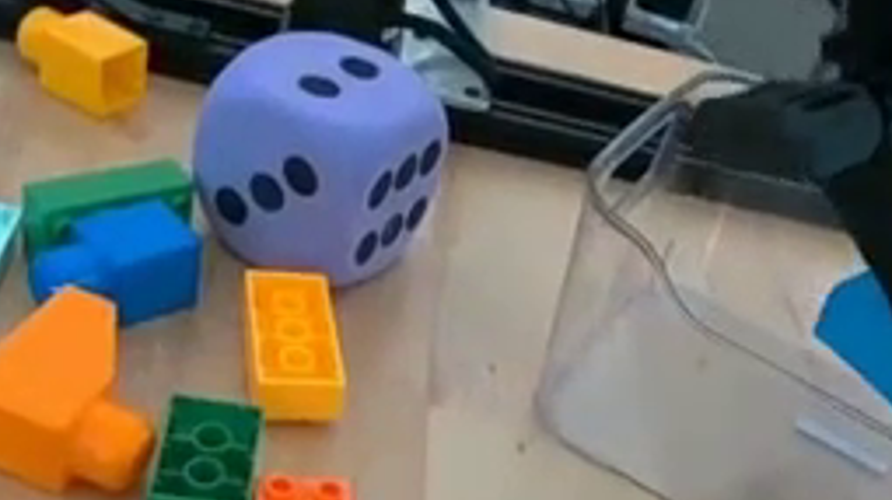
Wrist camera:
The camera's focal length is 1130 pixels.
Operator: The purple die at pixel column 323, row 134 — how wide is it in reality? Answer in cm. Just the number.
Robot: 10.0
Operator: Estimate the real-world distance between the orange brick at pixel column 50, row 431 and the purple die at pixel column 323, row 134. Answer in cm. Just the number.
Robot: 15.7
Operator: What's the depth to the orange brick at pixel column 50, row 431? Answer in cm. Just the number.
Robot: 34.9
